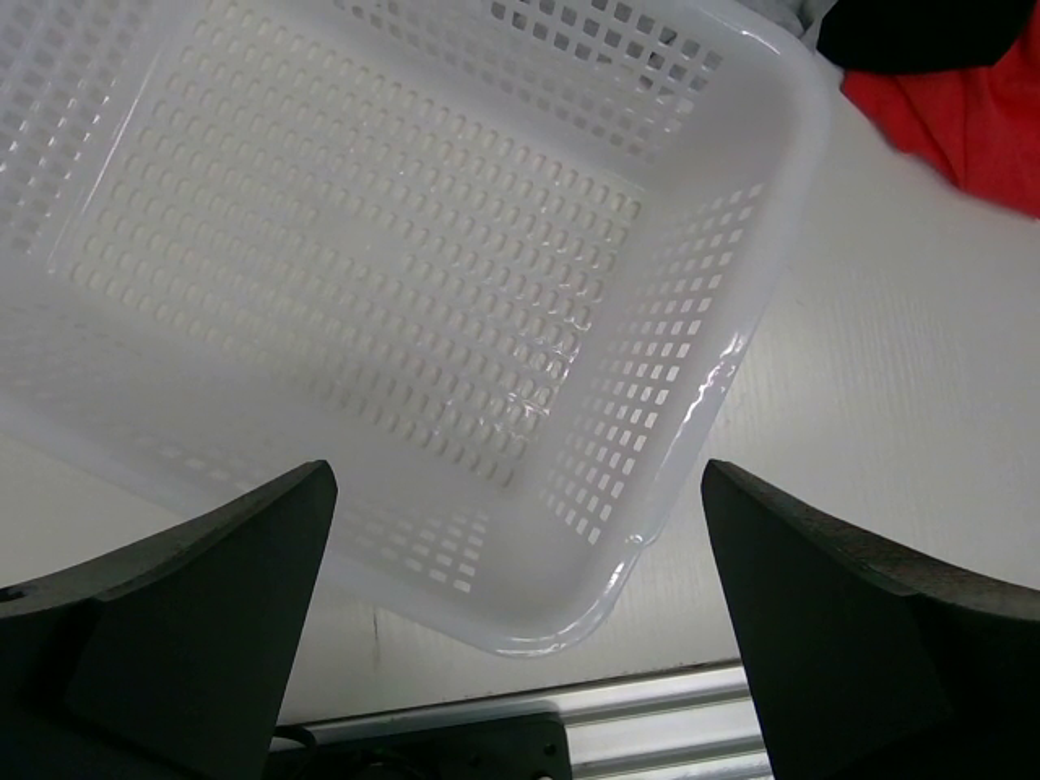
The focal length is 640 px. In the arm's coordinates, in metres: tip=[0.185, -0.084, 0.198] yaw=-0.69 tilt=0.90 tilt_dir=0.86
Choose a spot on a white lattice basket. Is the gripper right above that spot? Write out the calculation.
White lattice basket: at (446, 247)
Going straight down, the gripper lands at: (512, 439)
Offset right in the image: about -0.035 m
Offset up in the image: about 0.099 m
Image right, in the arm's axes = (cos(yaw), sin(yaw)) = (cos(-0.69), sin(-0.69)) = (0.771, -0.637)
Image up, in the arm's axes = (-sin(yaw), cos(yaw)) = (0.637, 0.771)
Move = offset right * image right + offset up * image up = -0.035 * (0.771, -0.637) + 0.099 * (0.637, 0.771) = (0.036, 0.099) m
Target = tip + move = (0.185, -0.084) + (0.036, 0.099) = (0.221, 0.015) m
Distance to move = sqrt(0.036^2 + 0.099^2) = 0.105 m
Lined up (within 0.02 m)? 0.105 >= 0.02, so no
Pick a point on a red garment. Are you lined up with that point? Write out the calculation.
Red garment: at (969, 121)
Going straight down, the gripper lands at: (512, 439)
Offset right in the image: about 0.234 m
Offset up in the image: about 0.164 m
Image right, in the arm's axes = (cos(yaw), sin(yaw)) = (cos(-0.69), sin(-0.69)) = (0.771, -0.637)
Image up, in the arm's axes = (-sin(yaw), cos(yaw)) = (0.637, 0.771)
Move = offset right * image right + offset up * image up = 0.234 * (0.771, -0.637) + 0.164 * (0.637, 0.771) = (0.285, -0.023) m
Target = tip + move = (0.185, -0.084) + (0.285, -0.023) = (0.470, -0.107) m
Distance to move = sqrt(0.285^2 + (-0.023)^2) = 0.286 m
Lined up (within 0.02 m)? 0.286 >= 0.02, so no
